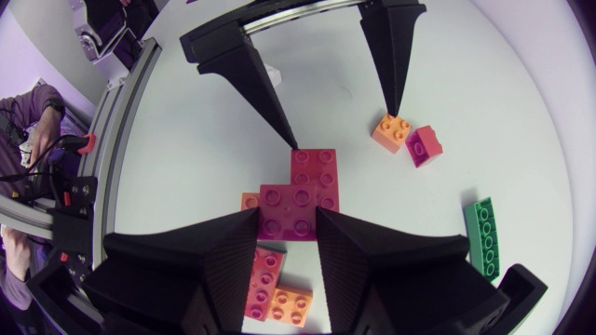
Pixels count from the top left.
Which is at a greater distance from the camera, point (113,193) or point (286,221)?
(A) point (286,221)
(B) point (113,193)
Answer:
B
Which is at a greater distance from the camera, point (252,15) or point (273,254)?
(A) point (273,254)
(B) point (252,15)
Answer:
A
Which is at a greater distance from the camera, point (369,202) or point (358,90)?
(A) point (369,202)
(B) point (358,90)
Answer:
B
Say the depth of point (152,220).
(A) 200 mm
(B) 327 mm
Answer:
A
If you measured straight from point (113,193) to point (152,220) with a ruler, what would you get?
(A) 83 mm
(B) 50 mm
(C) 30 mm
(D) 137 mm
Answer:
A
